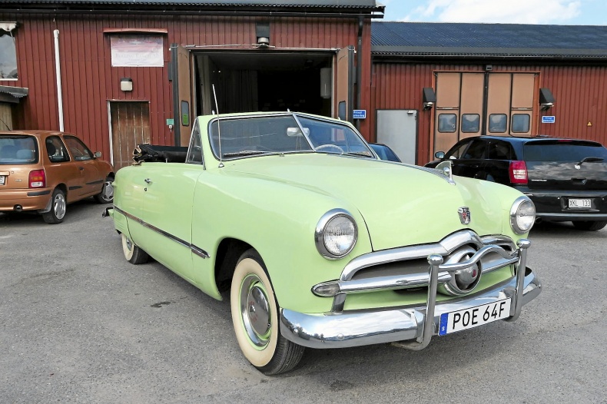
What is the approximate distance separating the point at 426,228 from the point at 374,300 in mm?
472

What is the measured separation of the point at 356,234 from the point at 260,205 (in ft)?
1.95

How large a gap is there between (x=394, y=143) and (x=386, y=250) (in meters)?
12.8

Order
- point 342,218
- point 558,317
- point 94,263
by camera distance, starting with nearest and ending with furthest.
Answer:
point 342,218 < point 558,317 < point 94,263

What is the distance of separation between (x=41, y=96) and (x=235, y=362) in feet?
40.7

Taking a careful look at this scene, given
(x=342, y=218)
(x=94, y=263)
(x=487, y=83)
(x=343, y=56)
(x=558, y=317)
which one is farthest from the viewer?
(x=487, y=83)

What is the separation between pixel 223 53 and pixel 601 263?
10.8 meters

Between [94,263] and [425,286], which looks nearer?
[425,286]

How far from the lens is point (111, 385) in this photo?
264cm

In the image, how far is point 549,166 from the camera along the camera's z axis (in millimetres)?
6637

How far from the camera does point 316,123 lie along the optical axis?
13.5ft

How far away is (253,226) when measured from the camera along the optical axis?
2650 mm

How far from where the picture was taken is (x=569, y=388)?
258 cm

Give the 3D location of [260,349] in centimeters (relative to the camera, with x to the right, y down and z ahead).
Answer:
(-25, 86, 277)

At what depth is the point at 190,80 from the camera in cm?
1200

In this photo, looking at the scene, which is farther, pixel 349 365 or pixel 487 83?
pixel 487 83

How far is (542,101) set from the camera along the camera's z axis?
15.0 metres

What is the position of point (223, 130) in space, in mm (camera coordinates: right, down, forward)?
(-635, -568, 3766)

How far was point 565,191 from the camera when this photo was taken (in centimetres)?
656

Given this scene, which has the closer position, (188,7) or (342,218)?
(342,218)

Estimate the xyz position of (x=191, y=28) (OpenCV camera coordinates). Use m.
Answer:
(-2.97, -4.62, 12.63)

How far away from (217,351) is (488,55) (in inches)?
552

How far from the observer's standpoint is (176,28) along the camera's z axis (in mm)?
12609
